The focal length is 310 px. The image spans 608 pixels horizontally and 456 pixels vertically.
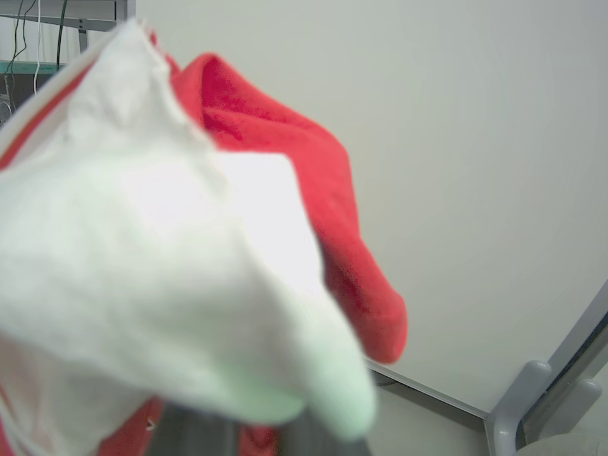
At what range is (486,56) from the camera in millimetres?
467

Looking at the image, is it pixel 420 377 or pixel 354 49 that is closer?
pixel 354 49

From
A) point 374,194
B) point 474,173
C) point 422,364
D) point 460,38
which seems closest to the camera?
point 460,38

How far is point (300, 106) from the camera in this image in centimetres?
57.5

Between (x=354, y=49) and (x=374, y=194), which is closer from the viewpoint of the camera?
(x=354, y=49)

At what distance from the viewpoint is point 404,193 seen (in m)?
0.569

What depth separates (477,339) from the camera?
2.022 feet

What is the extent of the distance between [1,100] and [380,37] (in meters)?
1.715

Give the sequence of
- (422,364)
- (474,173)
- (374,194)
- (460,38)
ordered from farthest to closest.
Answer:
(422,364) → (374,194) → (474,173) → (460,38)

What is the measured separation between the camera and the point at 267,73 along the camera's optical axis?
573mm

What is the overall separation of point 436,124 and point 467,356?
1.440ft

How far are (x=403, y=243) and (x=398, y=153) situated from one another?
0.165m

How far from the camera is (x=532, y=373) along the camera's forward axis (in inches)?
23.56

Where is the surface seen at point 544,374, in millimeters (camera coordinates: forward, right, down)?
(591, 424, 260)

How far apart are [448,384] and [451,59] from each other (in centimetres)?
60.4

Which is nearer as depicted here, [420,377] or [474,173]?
[474,173]

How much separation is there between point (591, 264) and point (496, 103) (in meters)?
0.287

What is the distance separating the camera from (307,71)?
1.803 feet

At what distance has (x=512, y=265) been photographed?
55.3 cm

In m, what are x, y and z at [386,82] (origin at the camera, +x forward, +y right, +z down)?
(0.518, 0.130, -0.236)

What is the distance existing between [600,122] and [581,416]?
1.686ft

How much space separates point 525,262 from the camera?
54.5 centimetres

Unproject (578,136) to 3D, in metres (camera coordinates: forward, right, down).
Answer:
(0.465, 0.379, -0.127)
